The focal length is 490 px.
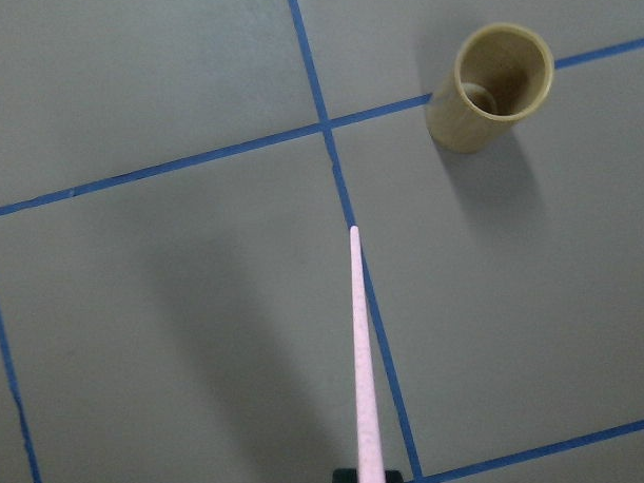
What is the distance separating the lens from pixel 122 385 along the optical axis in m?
0.529

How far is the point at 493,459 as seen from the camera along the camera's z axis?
0.517 metres

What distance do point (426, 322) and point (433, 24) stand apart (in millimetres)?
321

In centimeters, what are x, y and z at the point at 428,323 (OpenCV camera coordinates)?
(11.4, 8.7, 52.1)

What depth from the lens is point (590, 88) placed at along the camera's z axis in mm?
517

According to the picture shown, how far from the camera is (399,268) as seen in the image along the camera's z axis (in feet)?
1.714

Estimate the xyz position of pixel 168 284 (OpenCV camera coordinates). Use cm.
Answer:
(-16.6, 4.6, 52.9)

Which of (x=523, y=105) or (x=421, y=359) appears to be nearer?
(x=523, y=105)

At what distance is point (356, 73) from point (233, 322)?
0.300 m

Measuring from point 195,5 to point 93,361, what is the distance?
402 millimetres

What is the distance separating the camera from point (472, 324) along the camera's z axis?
519 millimetres

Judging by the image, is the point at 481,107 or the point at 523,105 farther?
the point at 481,107

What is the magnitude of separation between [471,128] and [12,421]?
561mm

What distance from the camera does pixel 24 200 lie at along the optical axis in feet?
1.750

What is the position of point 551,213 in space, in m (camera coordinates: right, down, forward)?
(0.245, -0.030, 0.518)

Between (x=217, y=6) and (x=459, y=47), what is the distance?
0.873 feet

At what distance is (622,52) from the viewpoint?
516 millimetres

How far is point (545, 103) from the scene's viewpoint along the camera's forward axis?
0.518 metres

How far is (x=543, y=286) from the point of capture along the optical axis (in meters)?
0.517

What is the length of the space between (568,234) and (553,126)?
0.117 m
